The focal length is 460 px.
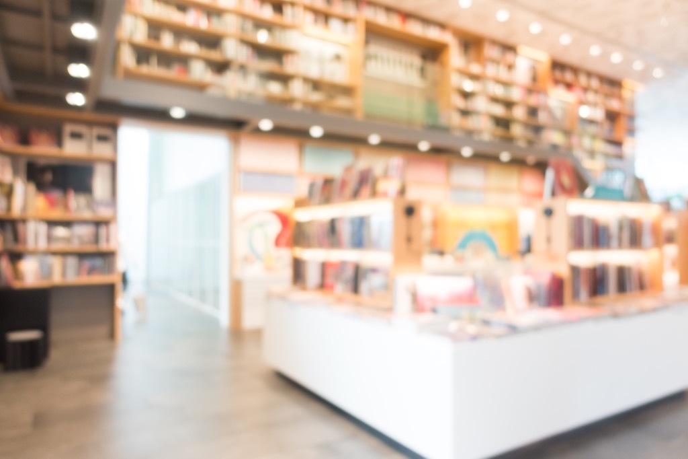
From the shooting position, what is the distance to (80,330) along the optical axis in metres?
5.86

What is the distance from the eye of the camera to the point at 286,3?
7.23 metres

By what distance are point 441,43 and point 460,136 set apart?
2163mm

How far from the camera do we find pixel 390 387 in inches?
108

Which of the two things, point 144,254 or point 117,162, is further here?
point 144,254

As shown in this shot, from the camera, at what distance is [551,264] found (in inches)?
133

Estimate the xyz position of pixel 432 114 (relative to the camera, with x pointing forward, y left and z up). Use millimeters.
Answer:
(7766, -1508, 1955)

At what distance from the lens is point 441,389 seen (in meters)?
2.39

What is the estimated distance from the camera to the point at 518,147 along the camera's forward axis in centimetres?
862

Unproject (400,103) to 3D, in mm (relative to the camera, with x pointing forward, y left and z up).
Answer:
(7543, -941, 2088)

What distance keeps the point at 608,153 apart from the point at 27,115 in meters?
11.4

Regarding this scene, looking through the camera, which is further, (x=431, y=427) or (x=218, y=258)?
(x=218, y=258)

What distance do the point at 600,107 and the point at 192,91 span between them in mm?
9689

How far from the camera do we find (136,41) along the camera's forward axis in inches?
237

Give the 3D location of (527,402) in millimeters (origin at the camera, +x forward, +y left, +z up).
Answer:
(2621, -1058, -997)

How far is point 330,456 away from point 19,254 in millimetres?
4876

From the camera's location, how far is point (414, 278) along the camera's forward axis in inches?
124

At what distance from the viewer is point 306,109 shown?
6996mm

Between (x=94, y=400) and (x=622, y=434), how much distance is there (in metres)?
3.85

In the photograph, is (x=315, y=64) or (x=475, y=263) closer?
(x=475, y=263)

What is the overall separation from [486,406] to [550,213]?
1633 millimetres

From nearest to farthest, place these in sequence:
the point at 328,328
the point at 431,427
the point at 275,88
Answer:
1. the point at 431,427
2. the point at 328,328
3. the point at 275,88

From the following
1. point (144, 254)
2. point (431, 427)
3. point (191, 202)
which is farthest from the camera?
point (144, 254)
